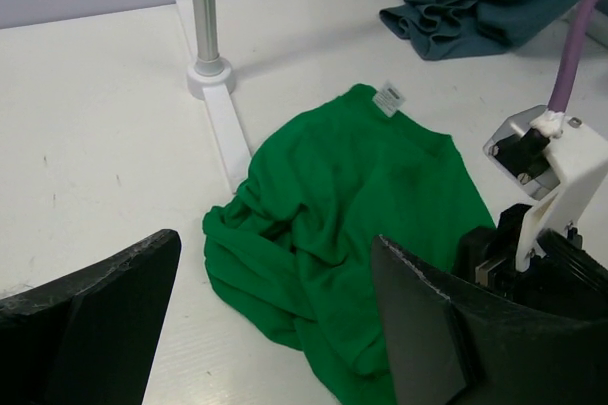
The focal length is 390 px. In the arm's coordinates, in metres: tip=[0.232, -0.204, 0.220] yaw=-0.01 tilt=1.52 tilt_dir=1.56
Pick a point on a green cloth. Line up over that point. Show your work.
Green cloth: at (349, 175)
Where the gripper would land: (257, 370)
Offset right in the picture: about 0.078 m
Offset up in the picture: about 0.170 m
Picture right, in the arm's axes = (cos(yaw), sin(yaw)) = (cos(-0.01), sin(-0.01)) = (1.000, -0.010)
Picture up, in the arm's axes = (-sin(yaw), cos(yaw)) = (0.010, 1.000)
Move = offset right * picture right + offset up * picture up = 0.078 * (1.000, -0.010) + 0.170 * (0.010, 1.000) = (0.080, 0.169) m
Target = tip + move = (0.232, -0.204) + (0.080, 0.169) = (0.312, -0.035) m
Distance to move = sqrt(0.080^2 + 0.169^2) = 0.187 m
Lined up to begin with (within 0.02 m)? 0.187 >= 0.02, so no
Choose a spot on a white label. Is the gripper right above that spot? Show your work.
White label: at (391, 105)
Where the gripper would land: (257, 370)
Offset right in the picture: about 0.137 m
Offset up in the picture: about 0.282 m
Picture right, in the arm's axes = (cos(yaw), sin(yaw)) = (cos(-0.01), sin(-0.01)) = (1.000, -0.010)
Picture up, in the arm's axes = (-sin(yaw), cos(yaw)) = (0.010, 1.000)
Move = offset right * picture right + offset up * picture up = 0.137 * (1.000, -0.010) + 0.282 * (0.010, 1.000) = (0.140, 0.281) m
Target = tip + move = (0.232, -0.204) + (0.140, 0.281) = (0.372, 0.077) m
Distance to move = sqrt(0.140^2 + 0.281^2) = 0.314 m
Lined up (within 0.02 m)? 0.314 >= 0.02, so no
